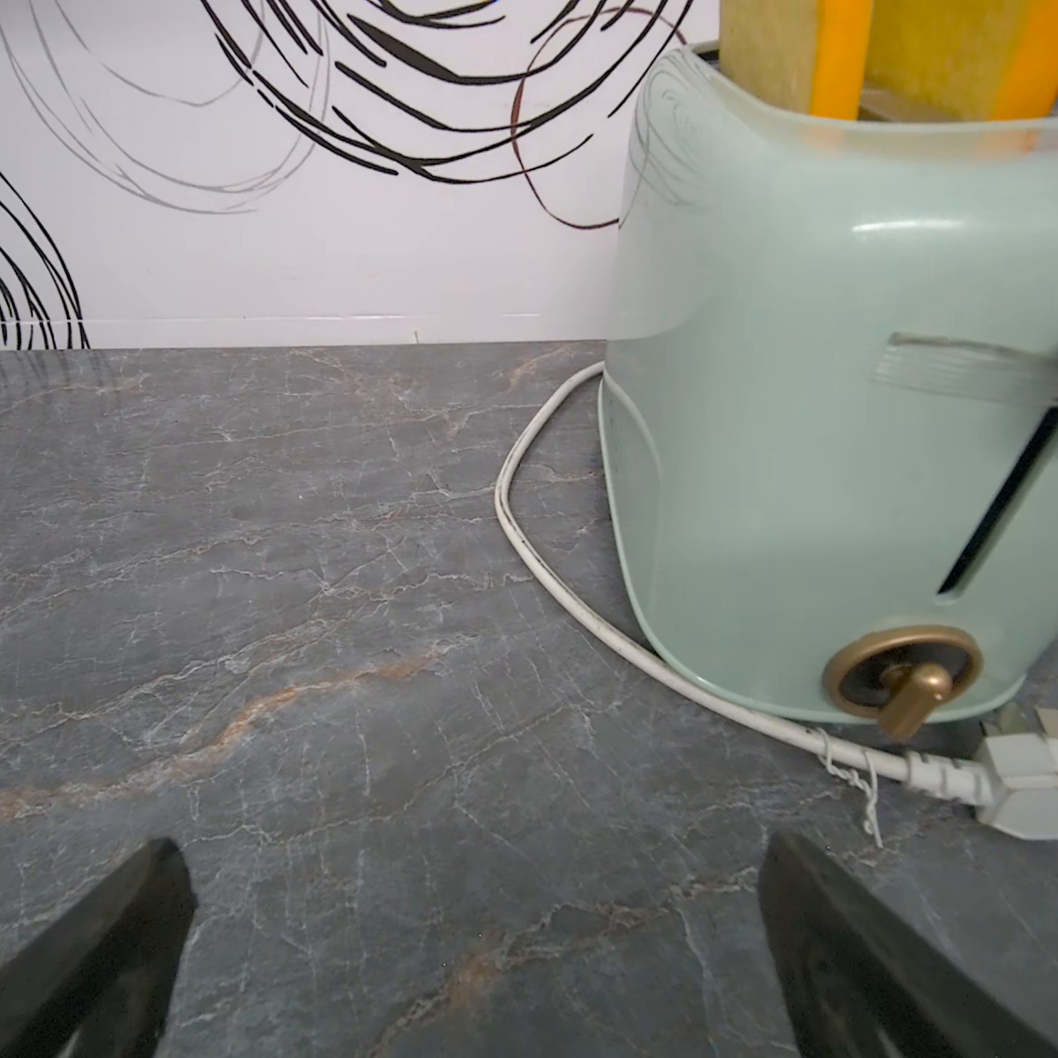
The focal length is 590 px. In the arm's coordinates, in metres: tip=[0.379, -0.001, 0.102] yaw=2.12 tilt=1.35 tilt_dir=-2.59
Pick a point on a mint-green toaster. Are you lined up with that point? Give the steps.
Mint-green toaster: at (886, 479)
Spot straight below the gripper: (493, 1033)
Error right in the picture ~ 0.093 m
Error up in the picture ~ 0.070 m
Picture right, in the arm's axes = (cos(yaw), sin(yaw)) = (cos(2.12), sin(2.12)) = (-0.522, 0.853)
Picture up, in the arm's axes = (-sin(yaw), cos(yaw)) = (-0.853, -0.522)
Move = error right * picture right + error up * picture up = 0.093 * (-0.522, 0.853) + 0.070 * (-0.853, -0.522) = (-0.108, 0.043) m
Target = tip + move = (0.379, -0.001) + (-0.108, 0.043) = (0.271, 0.042) m
Distance to move = sqrt((-0.108)**2 + 0.043**2) = 0.116 m
Lined up (within 0.02 m)? 0.116 >= 0.02, so no
